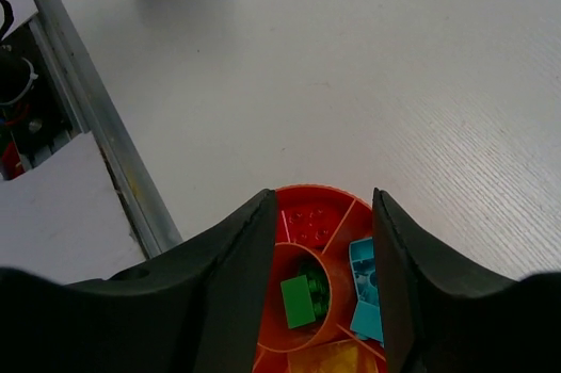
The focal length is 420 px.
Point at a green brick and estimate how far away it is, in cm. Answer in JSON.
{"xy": [300, 311], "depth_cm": 27.4}
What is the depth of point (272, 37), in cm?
46.1
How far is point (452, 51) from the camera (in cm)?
39.7
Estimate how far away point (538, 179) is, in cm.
34.1
